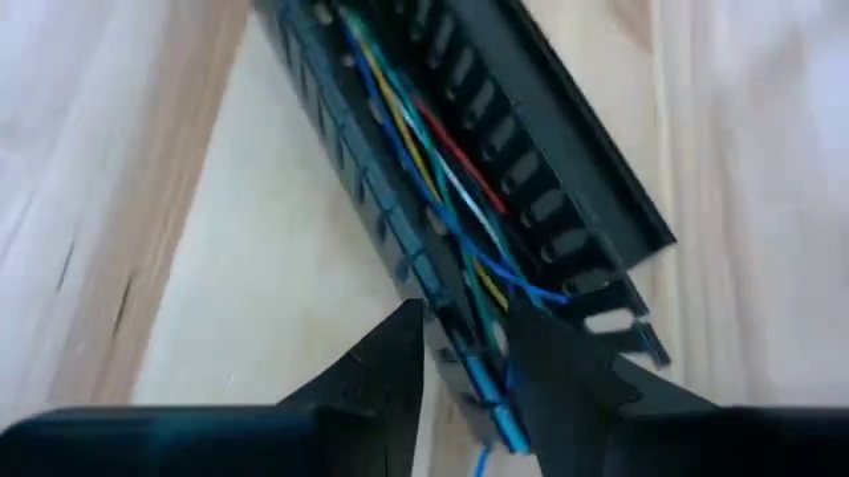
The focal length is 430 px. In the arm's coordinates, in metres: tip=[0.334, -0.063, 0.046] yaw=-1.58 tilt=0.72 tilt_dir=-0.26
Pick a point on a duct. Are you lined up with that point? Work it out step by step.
Duct: pixel (457, 330)
Where the gripper would land, going straight down: (444, 330)
Error right in the picture: about 0.004 m
Error up in the picture: about 0.001 m
Picture right, in the arm's axes = (cos(yaw), sin(yaw)) = (cos(-1.58), sin(-1.58)) = (-0.009, -1.000)
Picture up, in the arm's axes = (-sin(yaw), cos(yaw)) = (1.000, -0.009)
Move = error right * picture right + error up * picture up = 0.004 * (-0.009, -1.000) + 0.001 * (1.000, -0.009) = (0.001, -0.004) m
Target = tip + move = (0.334, -0.063) + (0.001, -0.004) = (0.335, -0.067) m
Distance to move = sqrt(0.001^2 + (-0.004)^2) = 0.004 m
Lined up (within 0.02 m)? 0.004 < 0.02, so yes
